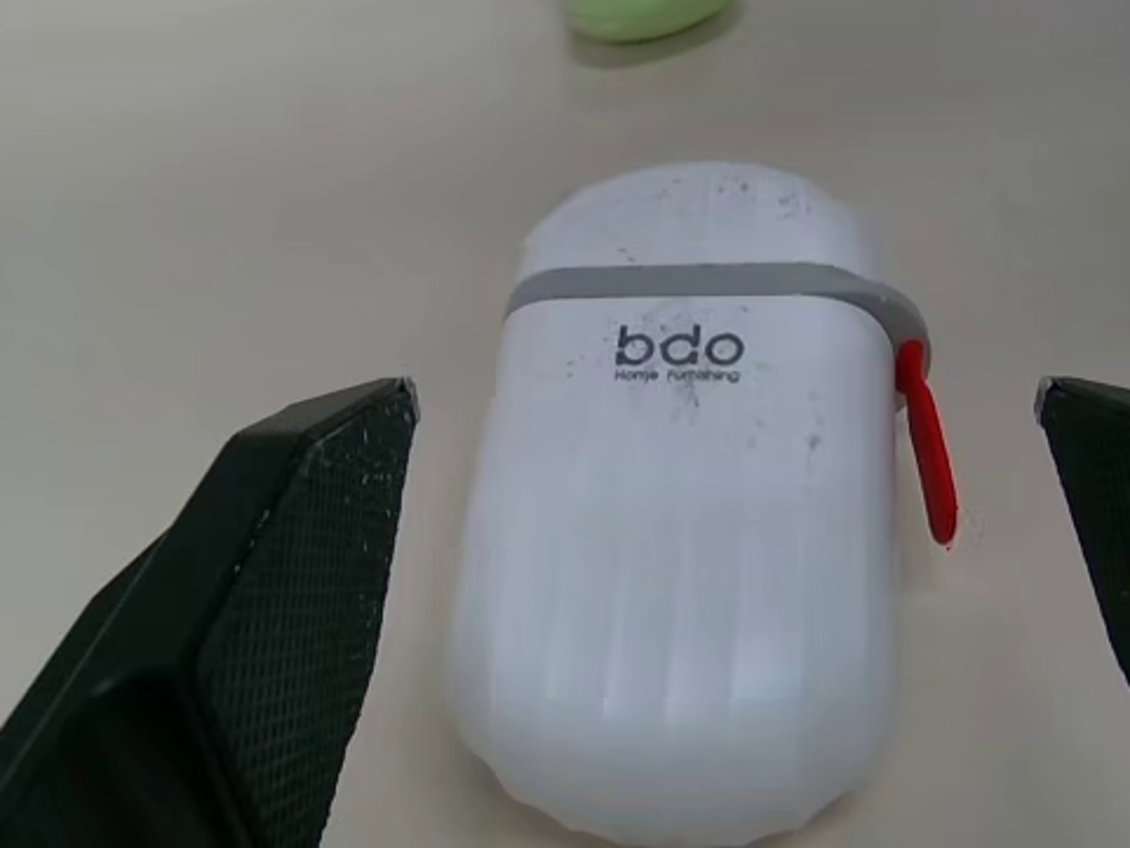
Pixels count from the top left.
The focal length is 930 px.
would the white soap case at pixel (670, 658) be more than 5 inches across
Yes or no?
no
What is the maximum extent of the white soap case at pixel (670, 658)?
~4 inches
